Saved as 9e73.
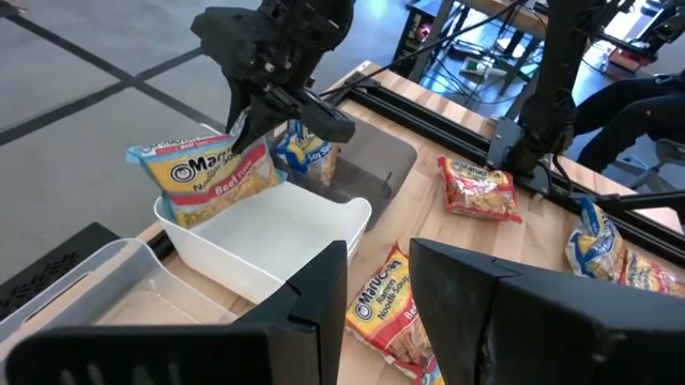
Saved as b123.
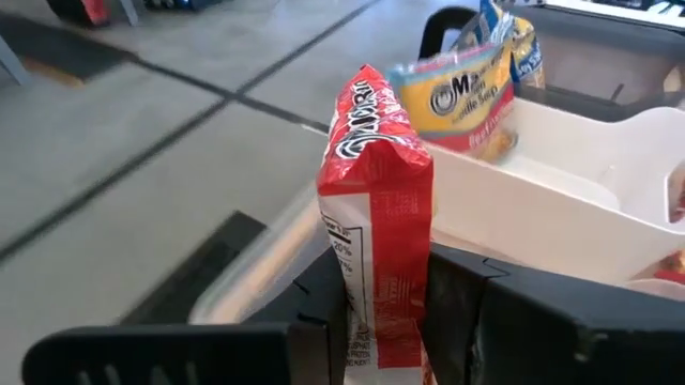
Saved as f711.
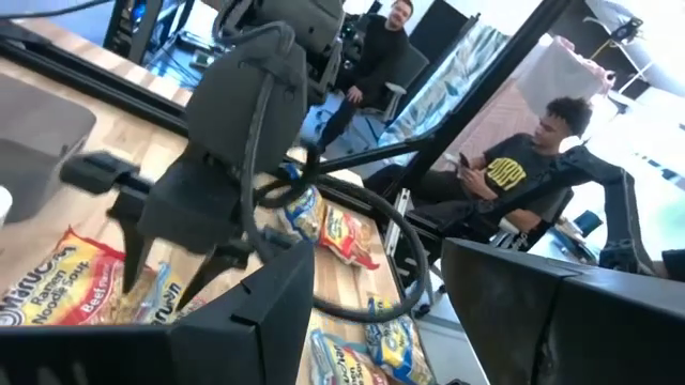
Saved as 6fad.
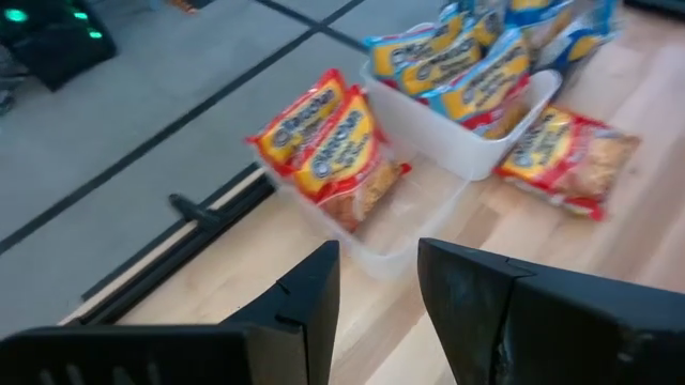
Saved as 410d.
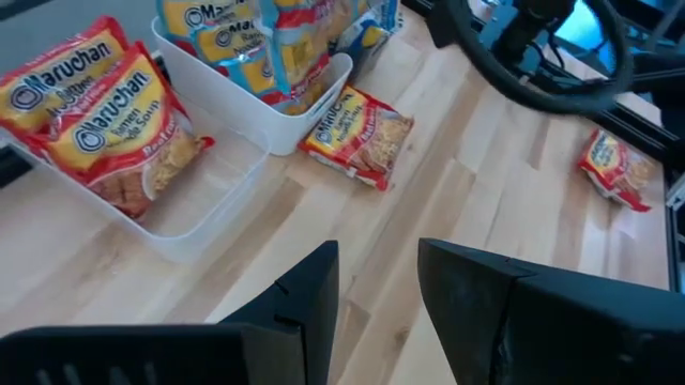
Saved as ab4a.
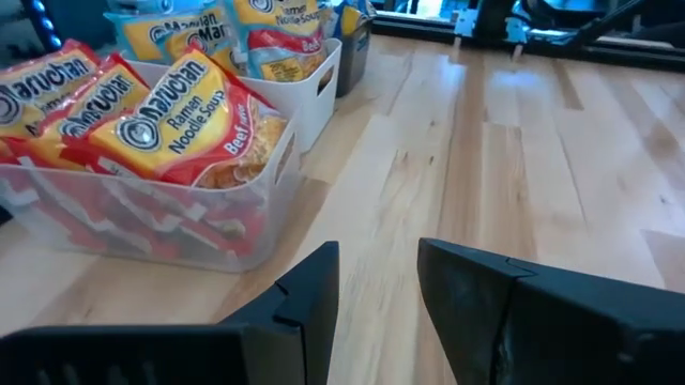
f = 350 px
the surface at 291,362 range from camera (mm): 49
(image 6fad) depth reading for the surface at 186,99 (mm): 1793
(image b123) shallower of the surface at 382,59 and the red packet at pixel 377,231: red packet at pixel 377,231
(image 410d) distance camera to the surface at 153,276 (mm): 317
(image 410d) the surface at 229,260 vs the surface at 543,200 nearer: surface at 229,260
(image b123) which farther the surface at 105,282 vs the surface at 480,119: surface at 105,282
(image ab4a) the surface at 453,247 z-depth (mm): 91
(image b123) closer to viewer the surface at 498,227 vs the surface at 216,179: surface at 498,227
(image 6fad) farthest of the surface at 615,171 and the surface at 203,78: surface at 203,78
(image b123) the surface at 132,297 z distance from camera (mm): 1087
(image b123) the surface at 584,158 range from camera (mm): 300
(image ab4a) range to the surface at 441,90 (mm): 493
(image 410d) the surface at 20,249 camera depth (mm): 296
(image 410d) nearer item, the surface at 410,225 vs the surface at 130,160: surface at 130,160
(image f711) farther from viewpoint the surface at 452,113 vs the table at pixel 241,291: surface at 452,113
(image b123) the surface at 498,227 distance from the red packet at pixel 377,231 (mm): 184
